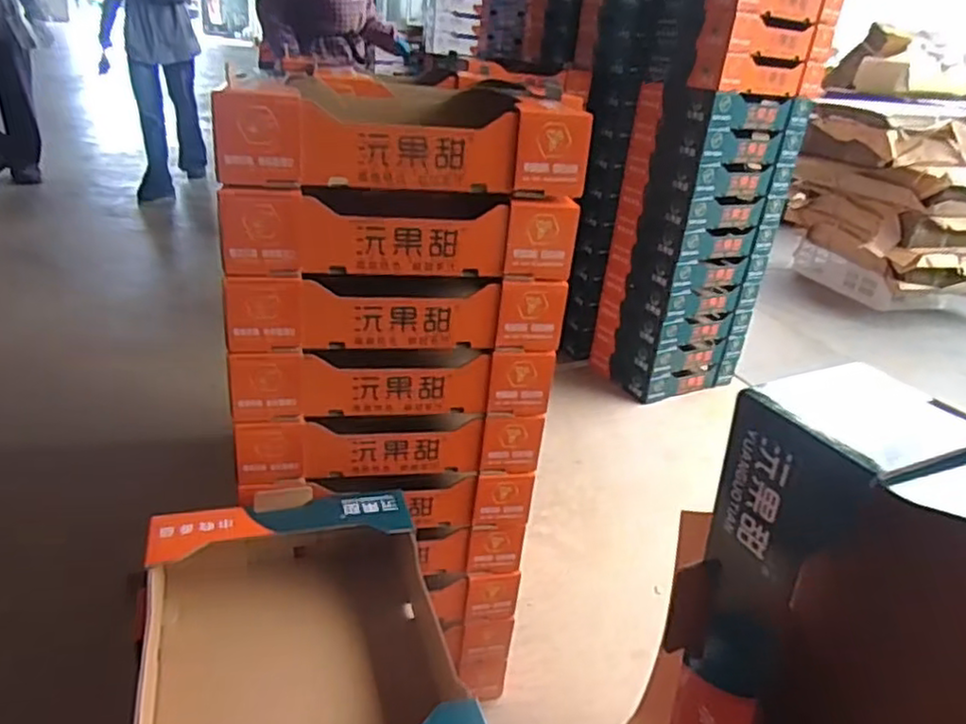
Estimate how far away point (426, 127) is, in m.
0.779
